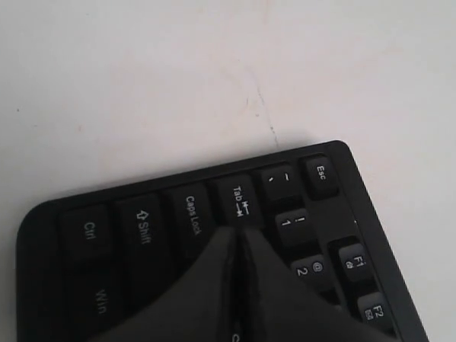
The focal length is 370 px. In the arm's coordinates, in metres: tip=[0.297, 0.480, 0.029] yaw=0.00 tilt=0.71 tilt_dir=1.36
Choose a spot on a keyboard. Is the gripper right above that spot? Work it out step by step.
Keyboard: pixel (100, 253)
Where the gripper would land: (217, 278)
Offset right in the image ≈ -0.045 m
Offset up in the image ≈ 0.007 m
Image right, in the arm's axes = (cos(yaw), sin(yaw)) = (cos(0.00), sin(0.00)) = (1.000, 0.000)
Image up, in the arm's axes = (-sin(yaw), cos(yaw)) = (0.000, 1.000)
Move = offset right × image right + offset up × image up = -0.045 × (1.000, 0.000) + 0.007 × (0.000, 1.000) = (-0.045, 0.007) m
Target = tip + move = (0.297, 0.480) + (-0.045, 0.007) = (0.252, 0.487) m
Distance to move = √((-0.045)² + 0.007²) = 0.046 m
Lined up (within 0.02 m)? 0.046 ≥ 0.02, so no
